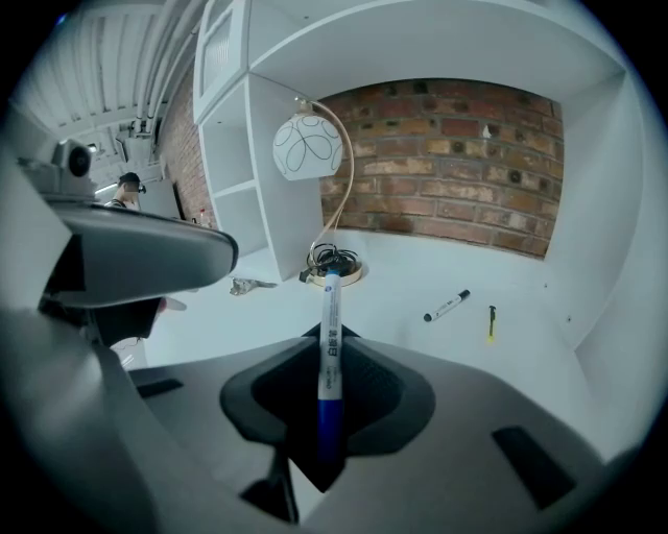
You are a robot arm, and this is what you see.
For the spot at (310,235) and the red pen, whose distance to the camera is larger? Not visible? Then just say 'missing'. missing
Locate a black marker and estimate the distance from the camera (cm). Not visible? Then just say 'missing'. (448,304), 26.3 centimetres
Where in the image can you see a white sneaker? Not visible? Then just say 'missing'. missing
